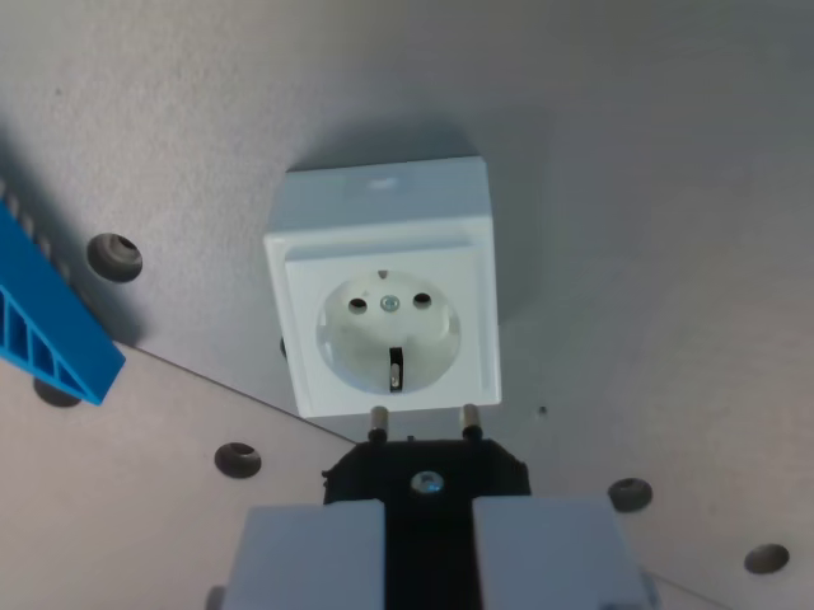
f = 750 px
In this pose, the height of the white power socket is 4.9 cm.
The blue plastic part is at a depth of 23.7 cm.
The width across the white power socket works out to 6.1 cm.
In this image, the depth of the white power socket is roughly 21.4 cm.
